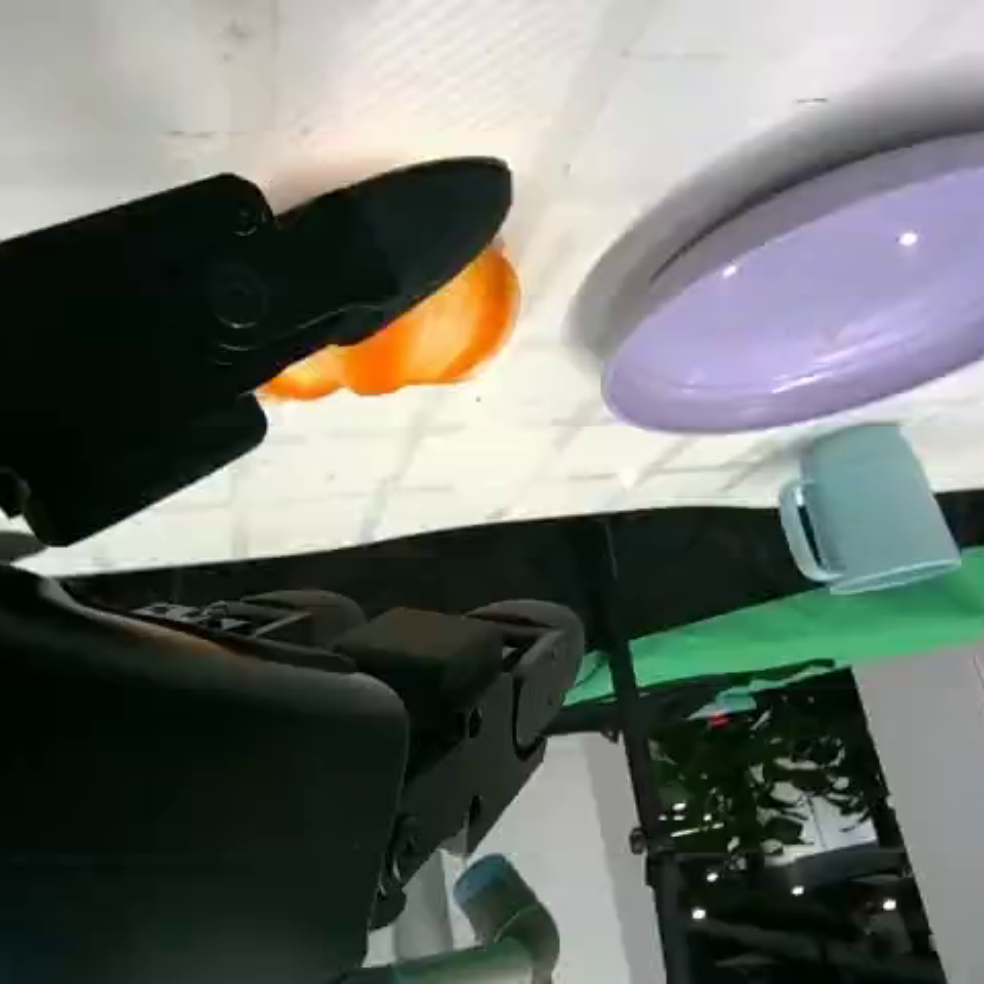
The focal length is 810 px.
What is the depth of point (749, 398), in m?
0.393
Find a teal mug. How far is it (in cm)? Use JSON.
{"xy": [862, 515], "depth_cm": 49.9}
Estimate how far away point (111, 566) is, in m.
0.563
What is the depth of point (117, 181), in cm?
21.8
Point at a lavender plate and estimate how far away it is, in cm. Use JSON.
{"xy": [851, 277], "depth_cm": 32.1}
